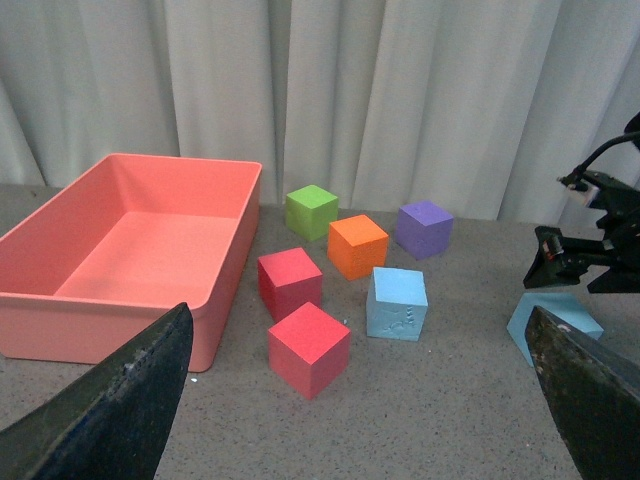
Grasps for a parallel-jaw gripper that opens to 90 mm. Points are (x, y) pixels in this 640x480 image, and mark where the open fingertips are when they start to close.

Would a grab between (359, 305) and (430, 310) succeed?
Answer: Yes

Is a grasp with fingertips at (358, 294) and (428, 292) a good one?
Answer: Yes

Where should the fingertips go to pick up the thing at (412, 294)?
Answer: [[361, 301], [429, 309]]

